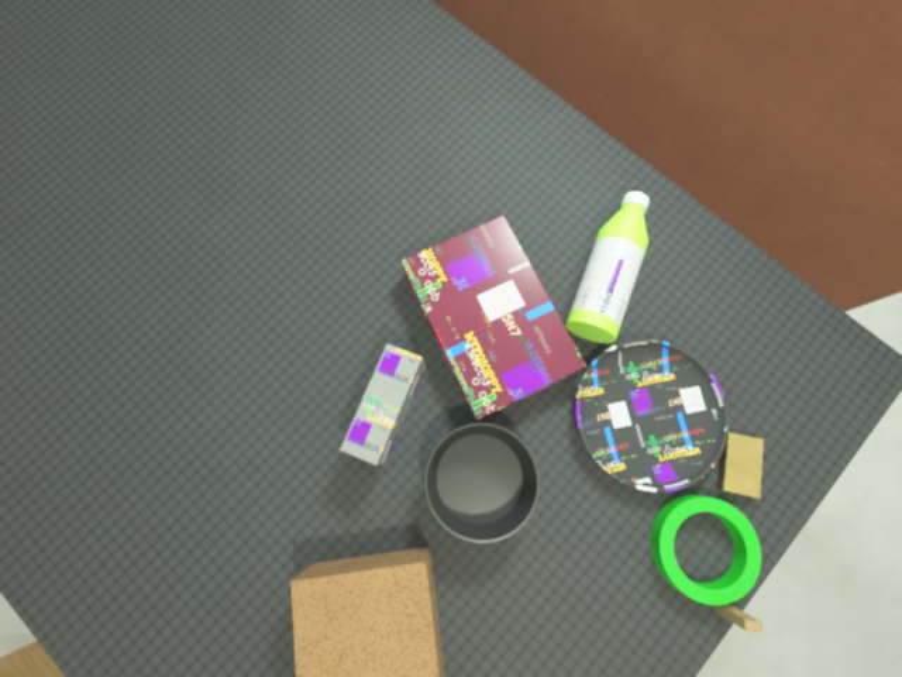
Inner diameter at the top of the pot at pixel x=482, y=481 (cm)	11.2
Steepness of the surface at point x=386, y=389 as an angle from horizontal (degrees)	0
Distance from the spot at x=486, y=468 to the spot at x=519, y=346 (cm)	14.3
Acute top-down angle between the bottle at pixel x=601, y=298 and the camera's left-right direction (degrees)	68
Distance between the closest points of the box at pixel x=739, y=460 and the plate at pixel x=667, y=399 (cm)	0.7
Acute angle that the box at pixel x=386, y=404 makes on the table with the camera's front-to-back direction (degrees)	24
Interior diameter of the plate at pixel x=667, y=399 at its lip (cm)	16.0
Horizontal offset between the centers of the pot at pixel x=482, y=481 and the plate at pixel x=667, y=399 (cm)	20.4
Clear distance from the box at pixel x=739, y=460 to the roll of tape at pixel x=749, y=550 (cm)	1.2
